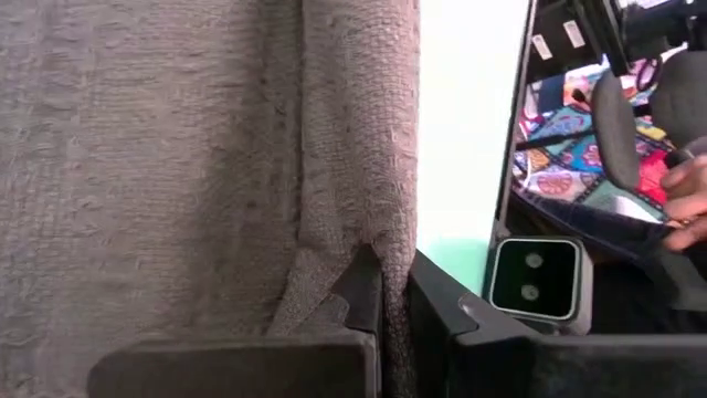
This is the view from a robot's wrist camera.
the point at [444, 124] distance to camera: 186 mm
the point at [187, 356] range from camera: 36 mm
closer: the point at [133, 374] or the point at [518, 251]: The point at [133, 374]
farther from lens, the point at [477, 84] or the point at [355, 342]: The point at [477, 84]
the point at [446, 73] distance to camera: 188 mm
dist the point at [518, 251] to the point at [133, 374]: 204 mm
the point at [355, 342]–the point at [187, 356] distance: 17 mm
